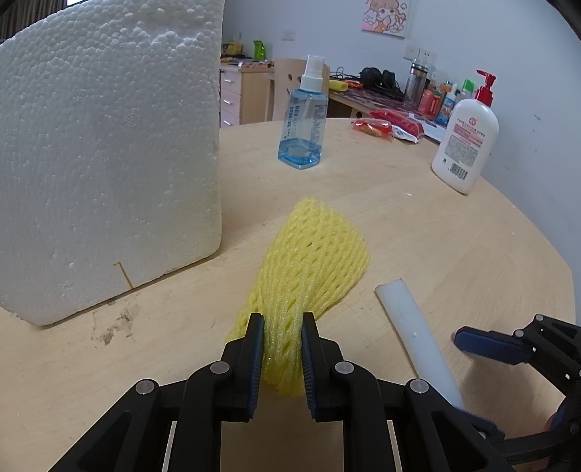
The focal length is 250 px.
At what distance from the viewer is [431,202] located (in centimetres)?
26.9

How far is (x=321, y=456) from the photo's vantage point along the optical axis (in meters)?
0.082

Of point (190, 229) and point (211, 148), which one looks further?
point (190, 229)

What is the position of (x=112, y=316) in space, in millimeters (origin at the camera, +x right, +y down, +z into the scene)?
(-109, 47, 117)

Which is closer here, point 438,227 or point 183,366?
point 183,366

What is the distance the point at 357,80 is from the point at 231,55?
5.496 ft

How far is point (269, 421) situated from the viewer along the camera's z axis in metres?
0.094

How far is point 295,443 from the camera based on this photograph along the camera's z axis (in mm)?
86

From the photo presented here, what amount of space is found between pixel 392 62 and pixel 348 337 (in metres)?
1.423

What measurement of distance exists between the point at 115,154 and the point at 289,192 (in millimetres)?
168

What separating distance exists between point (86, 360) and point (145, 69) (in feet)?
0.497

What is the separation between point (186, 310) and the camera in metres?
0.131

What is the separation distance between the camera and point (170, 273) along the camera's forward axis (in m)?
0.147

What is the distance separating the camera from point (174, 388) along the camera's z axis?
0.067 metres

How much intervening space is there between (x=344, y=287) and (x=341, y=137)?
0.302 meters

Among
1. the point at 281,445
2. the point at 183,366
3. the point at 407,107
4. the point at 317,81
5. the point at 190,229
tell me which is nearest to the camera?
the point at 281,445

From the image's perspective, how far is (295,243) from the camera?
0.144m

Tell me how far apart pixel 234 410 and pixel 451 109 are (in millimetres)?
1191

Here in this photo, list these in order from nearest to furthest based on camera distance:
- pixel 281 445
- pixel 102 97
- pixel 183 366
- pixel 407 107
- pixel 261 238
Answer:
pixel 102 97 < pixel 281 445 < pixel 183 366 < pixel 261 238 < pixel 407 107

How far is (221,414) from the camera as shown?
6.1cm

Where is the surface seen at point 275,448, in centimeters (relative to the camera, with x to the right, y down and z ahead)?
(-0.6, 9.8, 8.4)

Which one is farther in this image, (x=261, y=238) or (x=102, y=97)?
(x=261, y=238)

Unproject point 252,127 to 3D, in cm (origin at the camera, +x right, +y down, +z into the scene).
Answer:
(-5.7, -16.8, 35.4)
